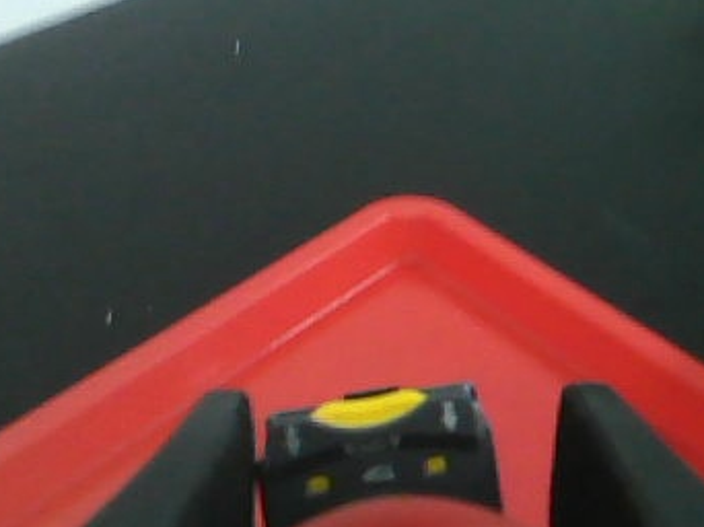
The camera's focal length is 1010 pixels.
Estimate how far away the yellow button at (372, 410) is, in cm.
12.2
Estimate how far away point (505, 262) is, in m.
0.527
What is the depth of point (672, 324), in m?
0.553
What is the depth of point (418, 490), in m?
0.114
